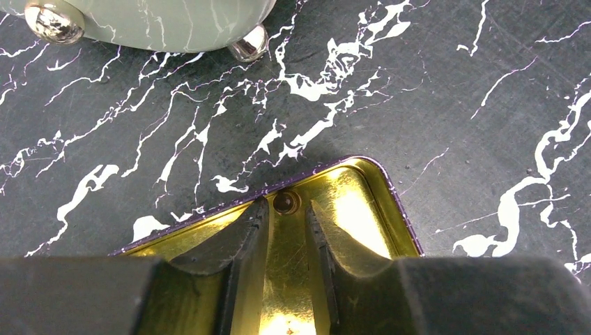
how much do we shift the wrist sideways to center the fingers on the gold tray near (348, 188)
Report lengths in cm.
3.6cm to the right
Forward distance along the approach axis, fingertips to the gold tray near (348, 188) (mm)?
23mm
